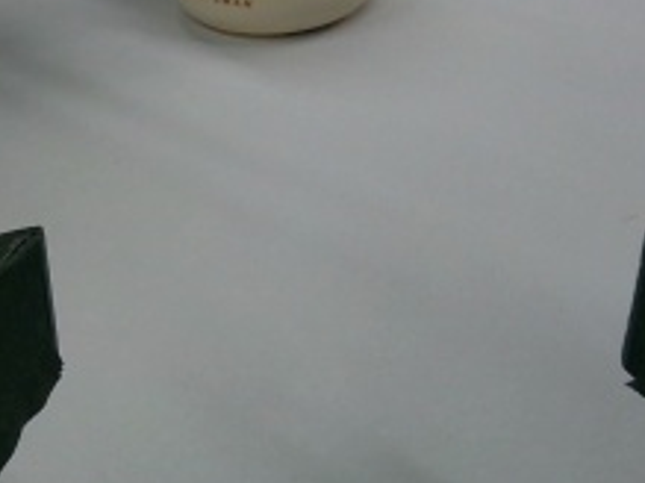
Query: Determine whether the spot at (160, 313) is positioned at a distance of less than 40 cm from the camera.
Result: Yes.
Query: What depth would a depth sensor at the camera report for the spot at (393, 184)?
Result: I'd say 21.5 cm.
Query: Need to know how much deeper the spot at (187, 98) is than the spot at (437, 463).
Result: By about 11.0 cm.
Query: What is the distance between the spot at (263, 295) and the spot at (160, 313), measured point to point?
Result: Just about 2.9 cm.
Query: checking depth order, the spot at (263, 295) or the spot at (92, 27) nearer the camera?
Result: The spot at (263, 295).
